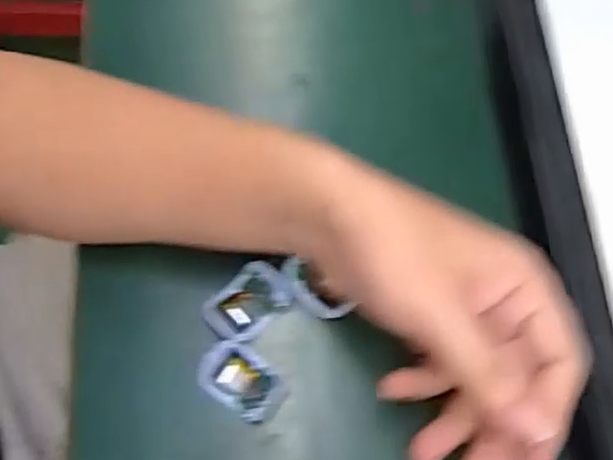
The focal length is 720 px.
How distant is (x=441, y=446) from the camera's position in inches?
12.43

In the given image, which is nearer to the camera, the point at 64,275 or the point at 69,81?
the point at 69,81

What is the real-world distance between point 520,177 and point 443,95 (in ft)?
0.271

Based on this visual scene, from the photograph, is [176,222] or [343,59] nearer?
[176,222]

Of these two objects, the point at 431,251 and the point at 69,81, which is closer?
the point at 431,251

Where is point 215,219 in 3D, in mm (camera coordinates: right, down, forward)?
(-46, -5, 361)

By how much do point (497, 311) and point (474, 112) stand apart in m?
0.246

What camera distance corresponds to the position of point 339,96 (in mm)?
541

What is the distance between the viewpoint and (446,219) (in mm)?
325

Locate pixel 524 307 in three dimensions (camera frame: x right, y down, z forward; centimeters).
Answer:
(9.5, 3.4, 31.5)

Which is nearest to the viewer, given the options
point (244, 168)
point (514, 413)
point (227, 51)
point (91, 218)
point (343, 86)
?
point (514, 413)

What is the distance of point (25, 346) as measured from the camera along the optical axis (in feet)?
1.806

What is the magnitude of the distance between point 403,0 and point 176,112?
0.691 ft

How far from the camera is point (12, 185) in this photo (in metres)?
0.374

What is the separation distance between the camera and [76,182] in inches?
14.56

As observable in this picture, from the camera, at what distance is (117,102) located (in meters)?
0.372

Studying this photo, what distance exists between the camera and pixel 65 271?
0.584 meters

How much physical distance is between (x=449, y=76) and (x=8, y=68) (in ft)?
0.977

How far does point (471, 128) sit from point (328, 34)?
0.125 meters

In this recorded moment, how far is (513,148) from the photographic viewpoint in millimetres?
526

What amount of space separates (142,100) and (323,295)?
145mm

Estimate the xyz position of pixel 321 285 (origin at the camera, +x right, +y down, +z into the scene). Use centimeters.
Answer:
(0.8, 3.1, 40.0)

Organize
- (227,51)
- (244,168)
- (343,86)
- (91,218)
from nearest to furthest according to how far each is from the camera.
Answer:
(244,168) < (91,218) < (227,51) < (343,86)
